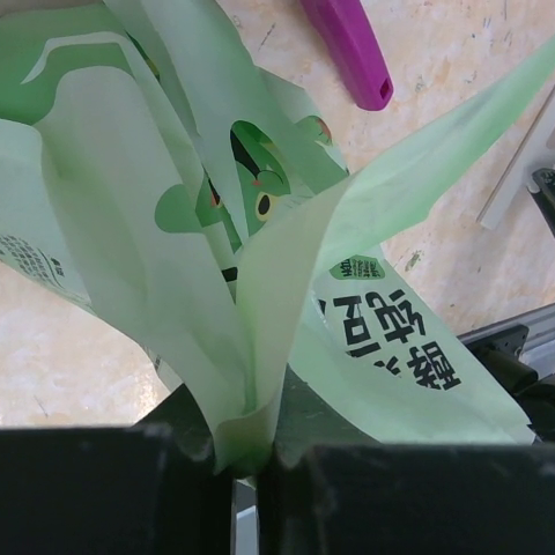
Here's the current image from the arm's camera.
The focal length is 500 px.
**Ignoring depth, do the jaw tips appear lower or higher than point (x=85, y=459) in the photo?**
higher

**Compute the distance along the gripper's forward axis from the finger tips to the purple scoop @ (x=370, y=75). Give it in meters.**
0.215 meters

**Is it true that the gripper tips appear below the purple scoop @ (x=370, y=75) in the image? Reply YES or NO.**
YES

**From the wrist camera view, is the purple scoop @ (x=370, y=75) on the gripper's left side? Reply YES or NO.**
NO

